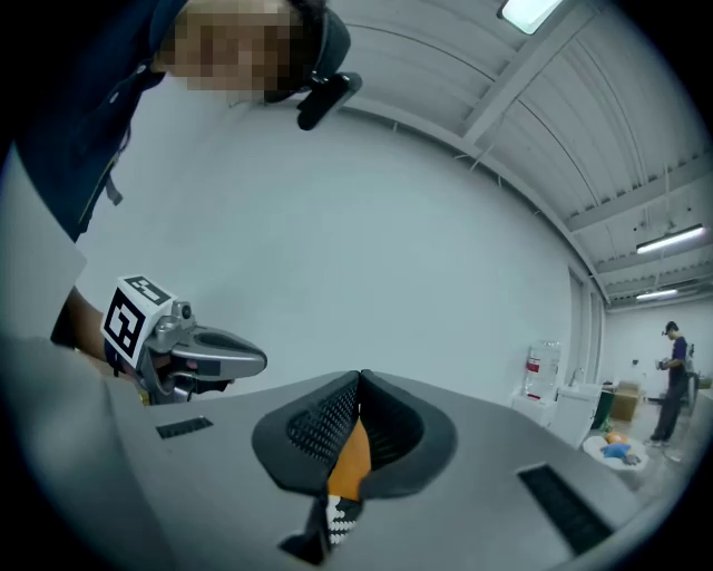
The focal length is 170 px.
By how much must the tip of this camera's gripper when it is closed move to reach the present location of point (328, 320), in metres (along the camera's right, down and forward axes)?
(-0.139, 0.103, 0.657)

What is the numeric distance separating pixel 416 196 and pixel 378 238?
46.5 centimetres

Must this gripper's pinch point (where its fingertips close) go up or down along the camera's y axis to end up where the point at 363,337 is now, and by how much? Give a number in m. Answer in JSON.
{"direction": "down", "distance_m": 0.187}

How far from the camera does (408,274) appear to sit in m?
0.906

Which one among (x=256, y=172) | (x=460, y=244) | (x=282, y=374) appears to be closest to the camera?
(x=282, y=374)

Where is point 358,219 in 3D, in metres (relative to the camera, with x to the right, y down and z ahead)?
(-0.008, -0.379, 0.904)

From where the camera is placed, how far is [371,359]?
76.9 cm

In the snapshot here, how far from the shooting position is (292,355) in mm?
696

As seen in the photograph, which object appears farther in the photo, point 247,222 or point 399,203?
point 399,203

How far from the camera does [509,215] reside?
1.297m

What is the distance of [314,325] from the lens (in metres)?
0.746

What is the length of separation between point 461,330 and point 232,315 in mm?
1237

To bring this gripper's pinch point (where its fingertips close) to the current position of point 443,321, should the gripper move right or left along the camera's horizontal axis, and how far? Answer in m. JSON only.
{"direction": "right", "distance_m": 0.489}

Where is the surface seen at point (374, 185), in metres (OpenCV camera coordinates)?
(0.097, -0.646, 0.981)

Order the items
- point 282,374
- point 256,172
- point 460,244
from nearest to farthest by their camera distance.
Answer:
1. point 282,374
2. point 256,172
3. point 460,244

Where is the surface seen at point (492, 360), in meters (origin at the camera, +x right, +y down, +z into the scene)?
(0.914, 0.507, 0.926)

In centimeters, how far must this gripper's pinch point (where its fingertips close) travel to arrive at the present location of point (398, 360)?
78.5

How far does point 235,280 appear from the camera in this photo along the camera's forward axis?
700 mm

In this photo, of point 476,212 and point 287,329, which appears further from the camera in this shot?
point 476,212

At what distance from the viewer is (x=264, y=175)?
2.704 ft

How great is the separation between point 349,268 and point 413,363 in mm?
591

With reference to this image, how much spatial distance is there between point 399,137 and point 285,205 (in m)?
1.169

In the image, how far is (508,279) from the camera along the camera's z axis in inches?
43.52

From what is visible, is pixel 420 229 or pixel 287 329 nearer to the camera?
pixel 287 329

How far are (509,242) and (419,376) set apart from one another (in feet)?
4.643

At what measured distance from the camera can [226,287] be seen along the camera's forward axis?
683 millimetres

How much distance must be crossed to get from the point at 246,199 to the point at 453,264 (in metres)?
1.302
